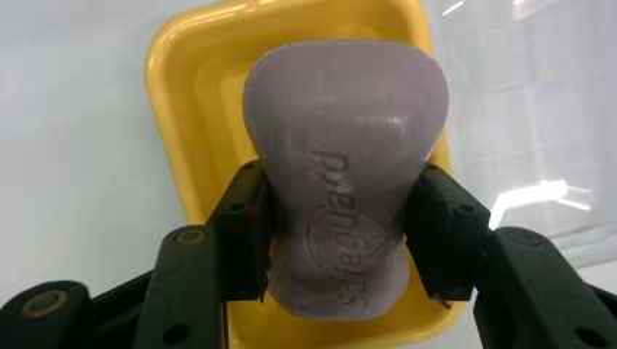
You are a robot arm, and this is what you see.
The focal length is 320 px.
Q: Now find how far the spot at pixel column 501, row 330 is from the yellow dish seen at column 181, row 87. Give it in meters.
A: 0.109
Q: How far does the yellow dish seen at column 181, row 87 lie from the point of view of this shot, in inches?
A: 4.1
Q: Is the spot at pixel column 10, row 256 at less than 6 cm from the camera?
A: No
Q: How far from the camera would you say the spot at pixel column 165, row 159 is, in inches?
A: 5.4
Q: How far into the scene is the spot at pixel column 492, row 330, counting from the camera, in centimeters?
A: 6.4
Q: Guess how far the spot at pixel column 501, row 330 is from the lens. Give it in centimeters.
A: 6.1
